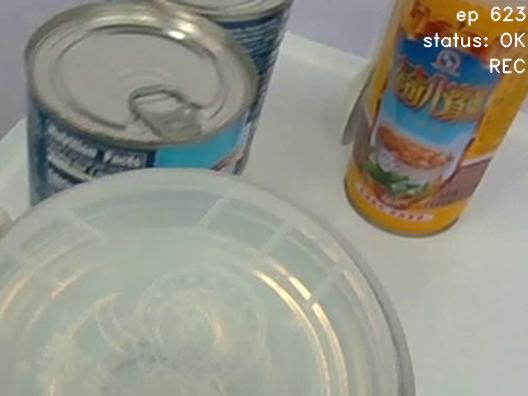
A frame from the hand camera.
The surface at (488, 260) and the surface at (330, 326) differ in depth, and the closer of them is the surface at (330, 326).
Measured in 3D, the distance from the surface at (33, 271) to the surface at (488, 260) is 32.6 cm.
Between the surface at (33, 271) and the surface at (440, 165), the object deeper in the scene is the surface at (440, 165).
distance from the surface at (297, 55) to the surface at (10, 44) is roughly 28.4 cm
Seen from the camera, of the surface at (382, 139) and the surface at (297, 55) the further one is the surface at (297, 55).
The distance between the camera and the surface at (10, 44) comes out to 64.7 cm.
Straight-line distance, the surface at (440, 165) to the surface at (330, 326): 27.7 cm.
